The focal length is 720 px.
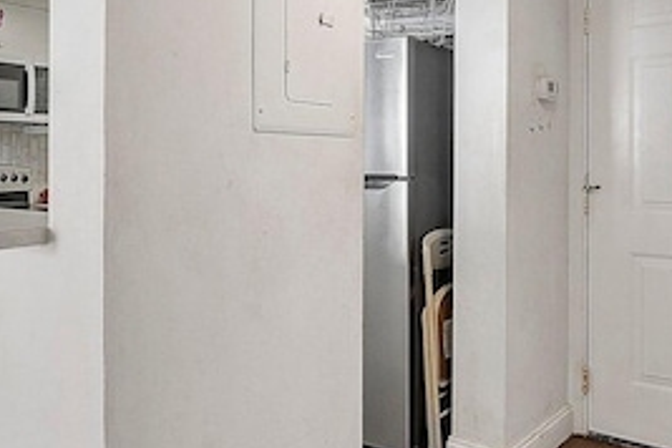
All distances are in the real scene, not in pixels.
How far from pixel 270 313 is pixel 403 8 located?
8.28 ft

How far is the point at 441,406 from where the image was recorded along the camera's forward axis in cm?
300

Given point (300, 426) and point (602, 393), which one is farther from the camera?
point (602, 393)

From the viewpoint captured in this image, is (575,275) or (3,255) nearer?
(3,255)

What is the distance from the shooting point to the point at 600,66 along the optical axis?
3141mm

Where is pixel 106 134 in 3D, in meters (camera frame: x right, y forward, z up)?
(-0.40, 1.21, 0.16)

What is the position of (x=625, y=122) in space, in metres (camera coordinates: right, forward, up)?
(1.18, 3.11, 0.44)

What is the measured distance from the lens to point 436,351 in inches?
116

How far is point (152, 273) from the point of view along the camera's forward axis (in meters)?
1.32

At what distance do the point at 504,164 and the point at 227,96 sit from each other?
58.5 inches

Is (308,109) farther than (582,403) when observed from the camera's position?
No

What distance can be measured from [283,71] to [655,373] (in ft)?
7.42

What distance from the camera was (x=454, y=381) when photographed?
2896 mm

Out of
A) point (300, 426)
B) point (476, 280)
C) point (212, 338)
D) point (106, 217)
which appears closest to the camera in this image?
point (106, 217)

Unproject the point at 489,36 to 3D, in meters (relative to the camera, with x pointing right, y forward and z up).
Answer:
(0.55, 2.69, 0.70)

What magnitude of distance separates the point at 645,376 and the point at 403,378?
39.8 inches

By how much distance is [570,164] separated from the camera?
3240 millimetres

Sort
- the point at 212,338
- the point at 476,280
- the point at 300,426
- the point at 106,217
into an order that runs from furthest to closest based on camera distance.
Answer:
1. the point at 476,280
2. the point at 300,426
3. the point at 212,338
4. the point at 106,217

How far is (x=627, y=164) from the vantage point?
3.12 m

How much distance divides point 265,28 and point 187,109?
31cm

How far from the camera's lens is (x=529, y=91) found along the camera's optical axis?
285 cm

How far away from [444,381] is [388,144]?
0.97 meters

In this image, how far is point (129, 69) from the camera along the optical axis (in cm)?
124
